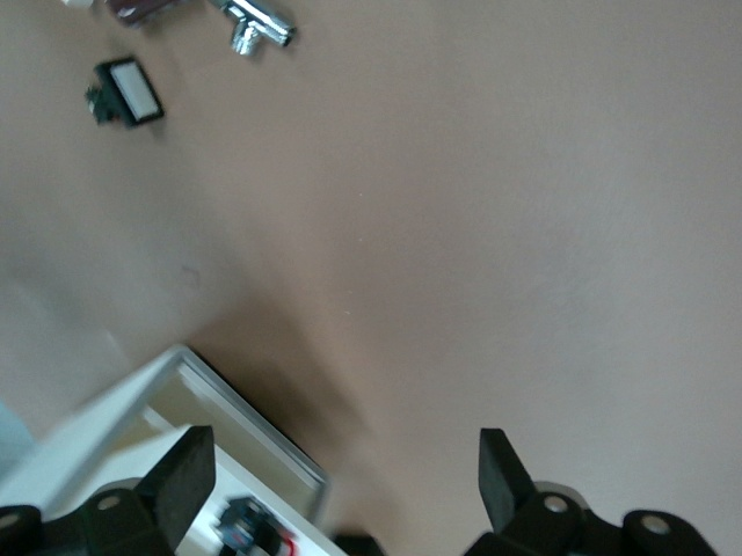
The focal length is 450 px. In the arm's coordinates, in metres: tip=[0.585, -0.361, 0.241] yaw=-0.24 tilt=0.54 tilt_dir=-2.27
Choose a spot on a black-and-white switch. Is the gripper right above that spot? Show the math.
Black-and-white switch: pixel (125, 92)
Spot straight below the gripper: (437, 203)
Error right in the picture ≈ -0.249 m
Error up in the picture ≈ 0.083 m
Picture right, in the arm's axes = (cos(yaw), sin(yaw)) = (cos(-0.24), sin(-0.24)) = (0.971, -0.238)
Picture up, in the arm's axes = (-sin(yaw), cos(yaw)) = (0.238, 0.971)
Move = error right × picture right + error up × picture up = -0.249 × (0.971, -0.238) + 0.083 × (0.238, 0.971) = (-0.222, 0.140) m
Target = tip + move = (0.585, -0.361) + (-0.222, 0.140) = (0.363, -0.221) m
Length of the move = √((-0.222)² + 0.140²) = 0.262 m
Lined up (within 0.02 m)? 0.262 ≥ 0.02, so no
